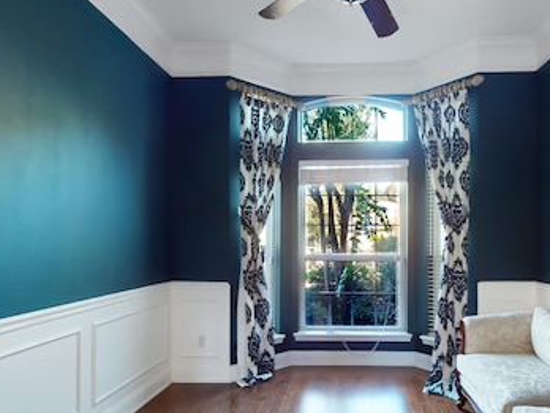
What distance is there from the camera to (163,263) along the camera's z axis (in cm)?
383

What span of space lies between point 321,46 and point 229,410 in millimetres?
3146

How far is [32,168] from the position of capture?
238cm

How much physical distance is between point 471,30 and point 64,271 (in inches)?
136

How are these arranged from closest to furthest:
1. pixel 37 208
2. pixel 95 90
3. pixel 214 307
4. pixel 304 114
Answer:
1. pixel 37 208
2. pixel 95 90
3. pixel 214 307
4. pixel 304 114

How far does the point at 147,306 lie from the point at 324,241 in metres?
1.84

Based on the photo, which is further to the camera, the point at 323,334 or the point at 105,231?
the point at 323,334

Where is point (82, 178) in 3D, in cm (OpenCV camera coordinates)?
(-115, -16, 279)

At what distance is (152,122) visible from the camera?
377 cm

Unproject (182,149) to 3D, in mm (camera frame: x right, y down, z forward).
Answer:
(-806, -505, 4015)

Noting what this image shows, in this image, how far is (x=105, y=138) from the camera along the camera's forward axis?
3.06 meters

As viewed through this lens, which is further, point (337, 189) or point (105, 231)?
point (337, 189)

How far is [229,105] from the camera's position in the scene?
12.9ft

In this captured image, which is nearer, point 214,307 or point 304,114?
point 214,307

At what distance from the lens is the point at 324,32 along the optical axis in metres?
3.50

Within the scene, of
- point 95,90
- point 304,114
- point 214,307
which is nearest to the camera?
point 95,90

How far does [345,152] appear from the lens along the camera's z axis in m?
4.33

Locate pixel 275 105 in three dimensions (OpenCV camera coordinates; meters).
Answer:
(0.05, -0.98, 4.20)

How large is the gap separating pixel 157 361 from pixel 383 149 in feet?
9.67

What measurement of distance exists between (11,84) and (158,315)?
210cm

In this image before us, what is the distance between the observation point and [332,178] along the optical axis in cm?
431

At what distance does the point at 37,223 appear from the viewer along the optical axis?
2380 mm

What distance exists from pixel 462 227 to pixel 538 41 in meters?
1.69
